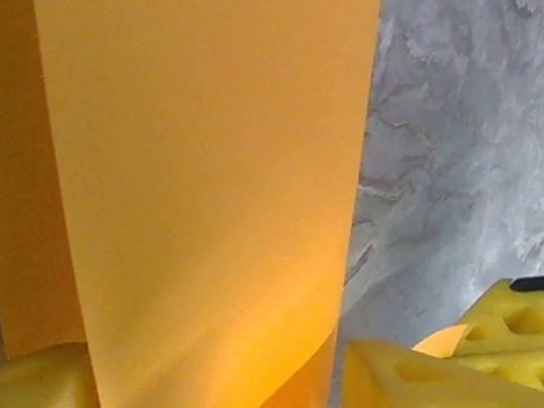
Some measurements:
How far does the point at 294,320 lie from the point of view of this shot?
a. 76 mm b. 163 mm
b.
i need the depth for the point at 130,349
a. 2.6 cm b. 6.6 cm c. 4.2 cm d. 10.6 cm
d.
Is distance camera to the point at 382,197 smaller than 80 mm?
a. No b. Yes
a.
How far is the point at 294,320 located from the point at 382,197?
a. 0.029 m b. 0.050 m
b.
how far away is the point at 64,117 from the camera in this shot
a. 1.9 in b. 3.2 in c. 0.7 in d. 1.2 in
b.
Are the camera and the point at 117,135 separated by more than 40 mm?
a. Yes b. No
a.
